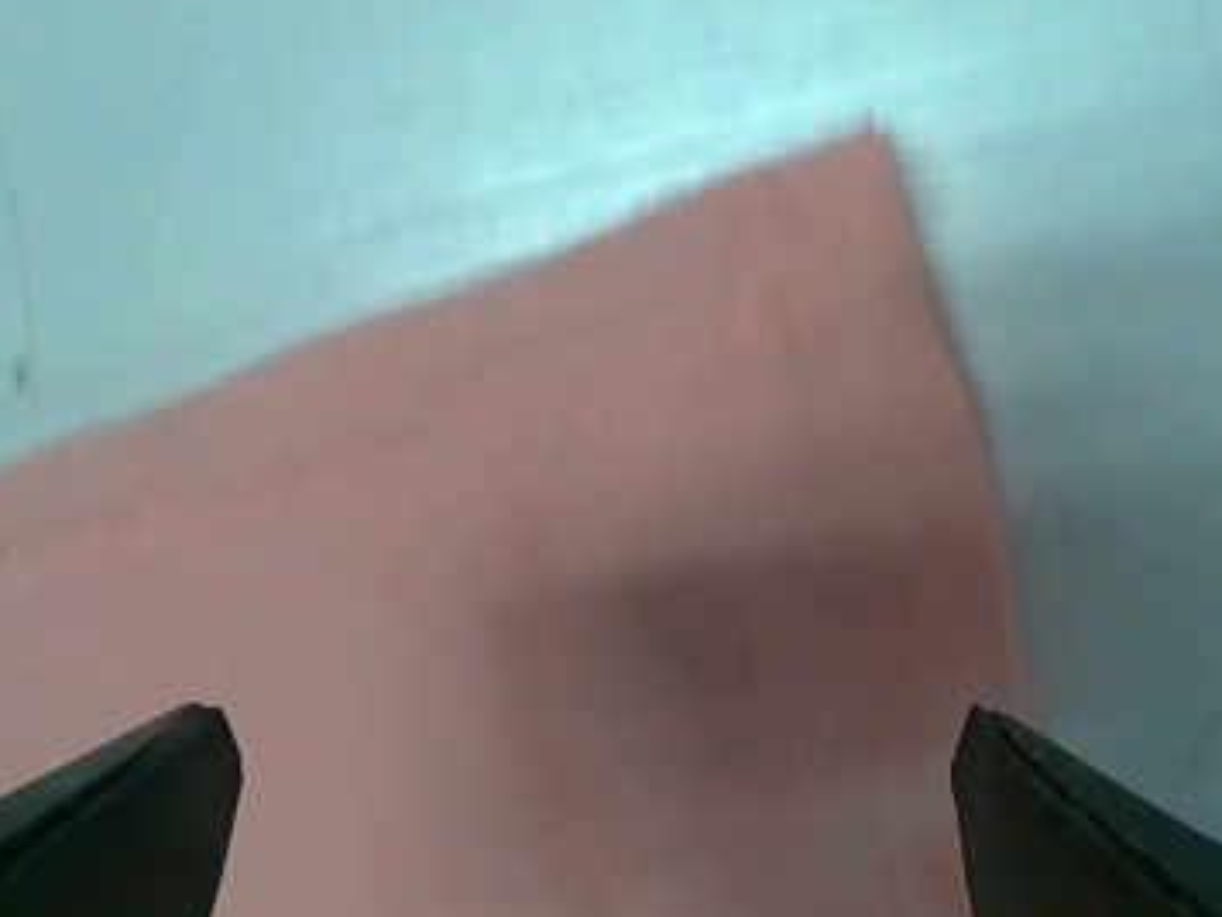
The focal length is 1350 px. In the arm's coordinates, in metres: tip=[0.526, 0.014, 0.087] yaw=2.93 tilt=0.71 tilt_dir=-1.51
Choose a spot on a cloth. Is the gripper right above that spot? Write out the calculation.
Cloth: at (585, 582)
Going straight down, the gripper lands at: (713, 606)
Offset right in the image ~ -0.021 m
Offset up in the image ~ 0.003 m
Image right, in the arm's axes = (cos(yaw), sin(yaw)) = (cos(2.93), sin(2.93)) = (-0.978, 0.210)
Image up, in the arm's axes = (-sin(yaw), cos(yaw)) = (-0.210, -0.978)
Move = offset right * image right + offset up * image up = -0.021 * (-0.978, 0.210) + 0.003 * (-0.210, -0.978) = (0.020, -0.007) m
Target = tip + move = (0.526, 0.014) + (0.020, -0.007) = (0.546, 0.007) m
Length of the move = sqrt(0.020**2 + (-0.007)**2) = 0.021 m
Lined up (within 0.02 m)? 0.021 >= 0.02, so no
